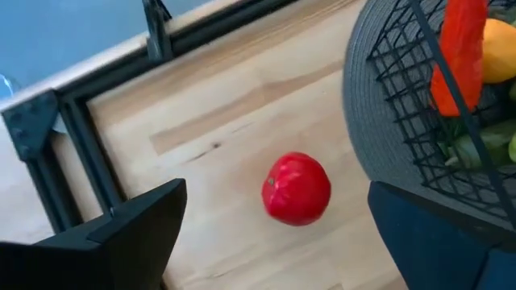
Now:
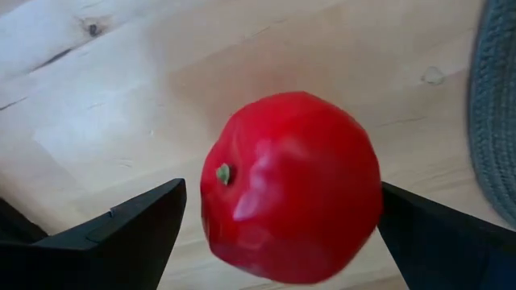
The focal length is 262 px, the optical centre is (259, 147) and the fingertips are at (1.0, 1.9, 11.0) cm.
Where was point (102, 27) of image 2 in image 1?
[219, 145]
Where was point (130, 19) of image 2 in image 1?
[229, 142]
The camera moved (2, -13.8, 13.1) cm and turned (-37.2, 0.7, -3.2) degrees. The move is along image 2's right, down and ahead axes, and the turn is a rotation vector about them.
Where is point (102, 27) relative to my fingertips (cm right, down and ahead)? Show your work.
In image 1: (219, 145)
Lens distortion: small
Corrected for the turn = (219, 145) rotated by (37.2, -0.7, 3.2) degrees = (210, -59)
Parallax in x = 210 - 102 = 108 px
Pixels from centre = 210 - 259 = -49 px
Depth = (focal length * move right - pixels from centre * move ahead) / parallax = (262 * 2 - (-49) * 13.1) / 108 = (524 - (-641.9)) / 108 = 1165.9 / 108 = 10.8 cm
Right of the camera = (x - centre x) * depth / focal length = (102 - 259) * 10.8 / 262 = -6.5 cm
Down from the camera = (y - centre y) * depth / focal length = (27 - 147) * 10.8 / 262 = -4.9 cm
Offset = (right, down, depth) - fingertips = (-6.5, -4.9, 10.8) - (1.0, 1.9, 11.0) = (-7.5, -6.8, -0.2) cm
Is that point where the fingertips would close? no
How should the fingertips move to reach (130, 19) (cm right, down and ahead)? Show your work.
In image 1: (229, 142)
Lens distortion: small
Corrected for the turn = (229, 142) rotated by (37.2, -0.7, 3.2) degrees = (223, -63)
Parallax in x = 223 - 130 = 93 px
Pixels from centre = 223 - 259 = -36 px
Depth = (focal length * move right - pixels from centre * move ahead) / parallax = (262 * 2 - (-36) * 13.1) / 93 = (524 - (-471.6)) / 93 = 995.6 / 93 = 10.7 cm
Right of the camera: about -5.4 cm
Down from the camera: about -5.3 cm
Offset = (right, down, depth) - fingertips = (-5.4, -5.3, 10.7) - (1.0, 1.9, 11.0) = (-6.4, -7.2, -0.3) cm
Is that point where the fingertips would close? no
